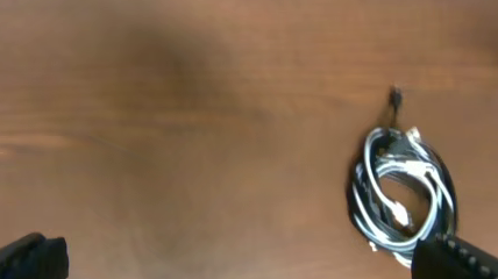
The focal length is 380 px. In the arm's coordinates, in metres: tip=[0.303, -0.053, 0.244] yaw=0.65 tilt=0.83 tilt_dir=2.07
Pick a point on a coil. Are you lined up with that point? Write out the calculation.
Coil: at (404, 192)
Going straight down, the gripper lands at: (194, 262)
Error right in the picture ~ 0.208 m
Error up in the picture ~ 0.068 m
Picture right, in the arm's axes = (cos(yaw), sin(yaw)) = (cos(0.65), sin(0.65)) = (0.796, 0.605)
Picture up, in the arm's axes = (-sin(yaw), cos(yaw)) = (-0.605, 0.796)
Move = error right * picture right + error up * picture up = 0.208 * (0.796, 0.605) + 0.068 * (-0.605, 0.796) = (0.124, 0.180) m
Target = tip + move = (0.303, -0.053) + (0.124, 0.180) = (0.427, 0.127) m
Length of the move = sqrt(0.124**2 + 0.180**2) = 0.219 m
Lined up (within 0.02 m)? 0.219 >= 0.02, so no
